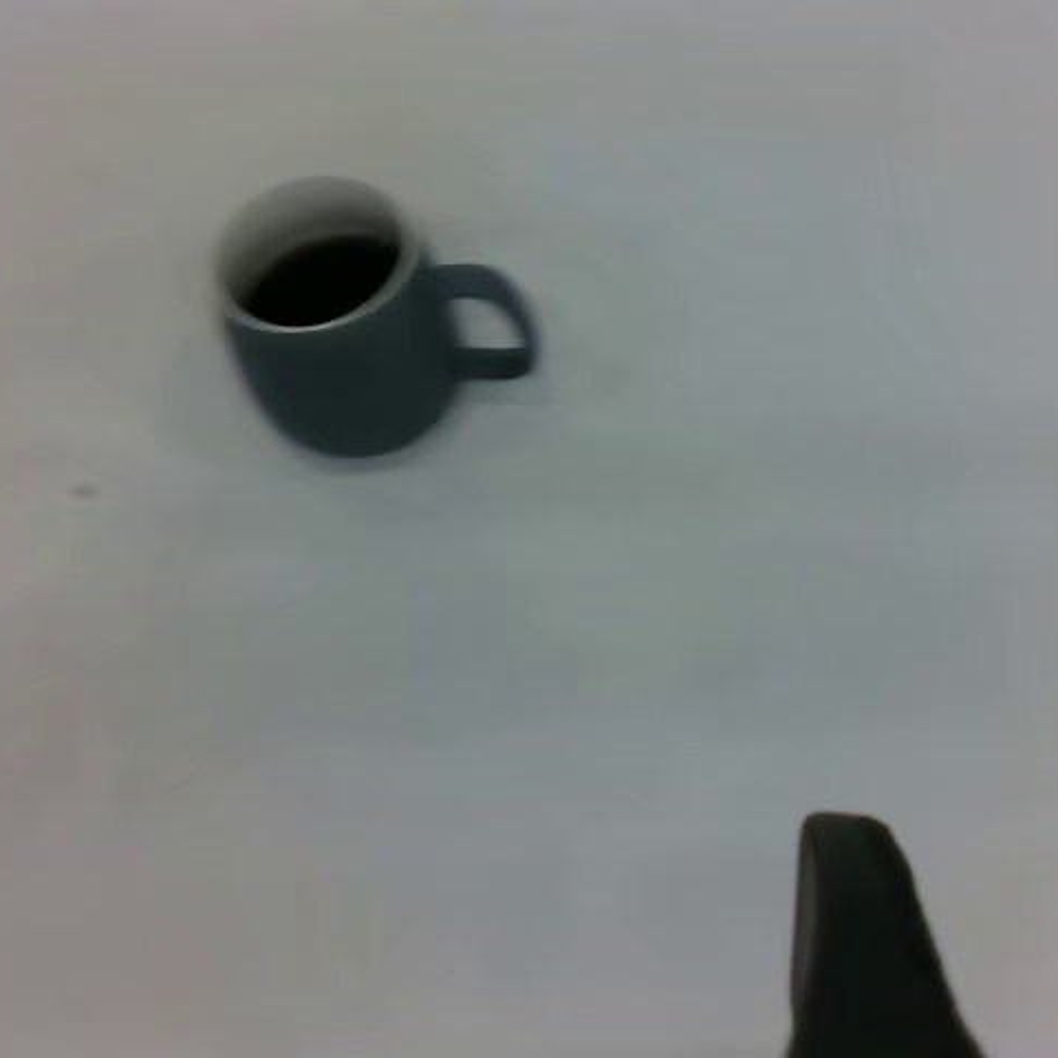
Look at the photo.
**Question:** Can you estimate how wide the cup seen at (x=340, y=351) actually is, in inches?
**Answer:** 4 in

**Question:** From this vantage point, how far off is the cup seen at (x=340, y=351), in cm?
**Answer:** 51 cm

